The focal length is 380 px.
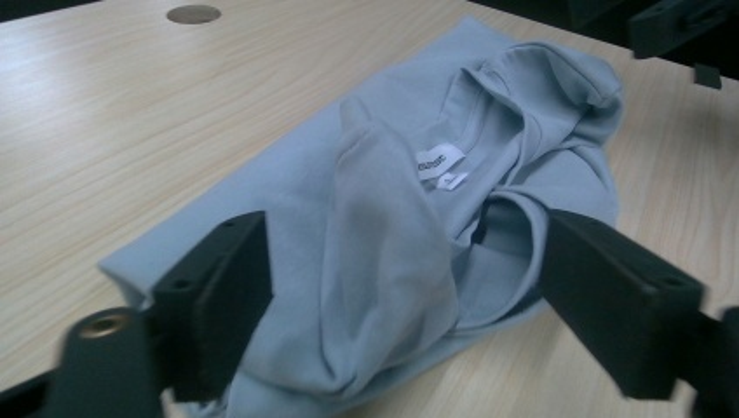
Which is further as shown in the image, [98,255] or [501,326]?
[98,255]

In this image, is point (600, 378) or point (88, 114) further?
point (88, 114)

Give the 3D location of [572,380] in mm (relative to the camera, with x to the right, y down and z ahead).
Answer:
(80, 68, 147)

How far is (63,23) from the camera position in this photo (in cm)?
32.7

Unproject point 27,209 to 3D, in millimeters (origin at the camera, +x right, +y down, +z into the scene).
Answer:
(-167, 1, 183)

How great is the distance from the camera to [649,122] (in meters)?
0.29

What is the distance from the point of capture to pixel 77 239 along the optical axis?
17.3cm

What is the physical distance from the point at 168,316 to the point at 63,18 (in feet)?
1.33

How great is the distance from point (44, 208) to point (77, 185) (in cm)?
1.8

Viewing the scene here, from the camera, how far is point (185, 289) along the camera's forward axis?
63mm

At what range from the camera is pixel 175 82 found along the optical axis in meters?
0.27

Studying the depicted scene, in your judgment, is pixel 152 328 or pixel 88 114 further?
pixel 88 114

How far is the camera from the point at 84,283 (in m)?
0.16

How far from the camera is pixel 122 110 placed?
0.789ft

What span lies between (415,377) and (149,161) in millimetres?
178

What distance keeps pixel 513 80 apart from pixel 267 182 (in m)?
0.15

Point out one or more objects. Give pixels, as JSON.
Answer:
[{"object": "T-shirt", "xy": [384, 253]}]

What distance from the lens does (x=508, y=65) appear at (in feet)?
0.74
